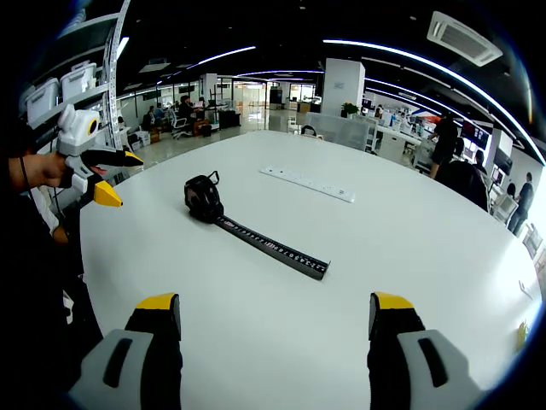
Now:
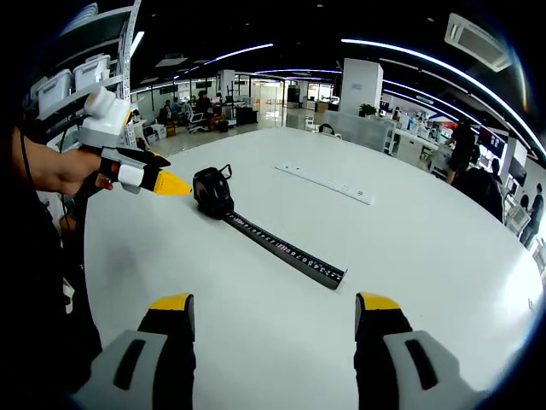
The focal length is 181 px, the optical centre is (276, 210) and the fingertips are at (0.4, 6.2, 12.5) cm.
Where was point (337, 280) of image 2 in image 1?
[321, 271]
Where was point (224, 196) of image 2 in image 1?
[215, 202]
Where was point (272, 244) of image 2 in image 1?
[261, 243]
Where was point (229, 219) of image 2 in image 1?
[220, 223]
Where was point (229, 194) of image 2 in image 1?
[218, 199]
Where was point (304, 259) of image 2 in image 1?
[291, 254]
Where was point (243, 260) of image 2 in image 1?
[235, 259]
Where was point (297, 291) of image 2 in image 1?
[285, 284]
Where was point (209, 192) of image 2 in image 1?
[201, 199]
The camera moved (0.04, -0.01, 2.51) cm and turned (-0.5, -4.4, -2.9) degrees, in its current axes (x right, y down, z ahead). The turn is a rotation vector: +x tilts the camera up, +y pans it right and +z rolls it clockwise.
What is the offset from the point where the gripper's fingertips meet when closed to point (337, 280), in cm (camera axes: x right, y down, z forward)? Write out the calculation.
Match in image 1: (321, 271)
Lens distortion: small
With the camera's turn undone = (321, 271) rotated by (0.5, 4.4, 2.9) degrees = (333, 273)
Shift in y = 273 − 280 = -7 px, too small to triangulate
Depth by eye ≈ 22.1 cm
Right of the camera ≈ 8.2 cm
Down from the camera ≈ 9.4 cm
From the fingertips = (right, down, depth) − fingertips = (8.2, 9.4, 22.1) − (0.4, 6.2, 12.5) = (7.8, 3.2, 9.6) cm
If I closed now, would that point be between the fingertips? no
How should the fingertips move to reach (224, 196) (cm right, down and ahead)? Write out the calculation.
Match in image 1: (215, 202)
Lens distortion: small
With the camera's turn undone = (215, 202) rotated by (0.5, 4.4, 2.9) degrees = (231, 198)
Shift in x = 231 − 224 = 7 px, too small to triangulate
Depth by eye ≈ 32.1 cm
Right of the camera ≈ -9.4 cm
Down from the camera ≈ -2.5 cm
From the fingertips = (right, down, depth) − fingertips = (-9.4, -2.5, 32.1) − (0.4, 6.2, 12.5) = (-9.8, -8.7, 19.6) cm
If I closed now, would that point be between the fingertips? no
